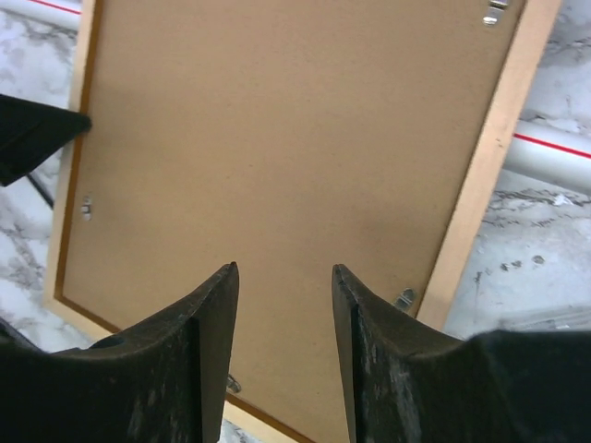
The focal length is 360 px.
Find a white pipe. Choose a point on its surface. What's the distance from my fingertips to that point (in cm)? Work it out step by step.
Where the fingertips would meet: pixel (284, 271), depth ~ 14.9 cm
White pipe: pixel (548, 154), depth ~ 19.3 cm
Forward = object depth - fingertip depth = 19.3 - 14.9 = 4.4 cm
Right of the fingertips ~ 14.1 cm
Down from the fingertips ~ -5.7 cm
Total distance = sqrt(forward**2 + right**2 + down**2) = sqrt(4.4**2 + 14.1**2 + (-5.7)**2) = 15.8 cm
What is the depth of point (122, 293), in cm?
31.4
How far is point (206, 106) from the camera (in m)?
0.268
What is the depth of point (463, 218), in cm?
19.6
